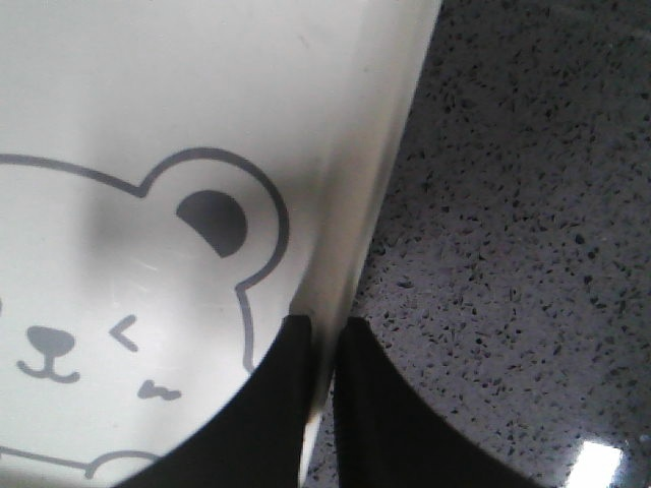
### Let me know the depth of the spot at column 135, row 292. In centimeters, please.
around 15.0 cm

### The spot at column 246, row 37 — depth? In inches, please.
around 4.5 in

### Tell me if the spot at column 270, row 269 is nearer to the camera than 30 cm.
yes

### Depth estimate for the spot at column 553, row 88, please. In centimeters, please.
around 15.3 cm

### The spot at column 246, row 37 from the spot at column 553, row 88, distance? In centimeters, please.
around 9.5 cm

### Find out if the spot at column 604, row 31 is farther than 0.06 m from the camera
yes

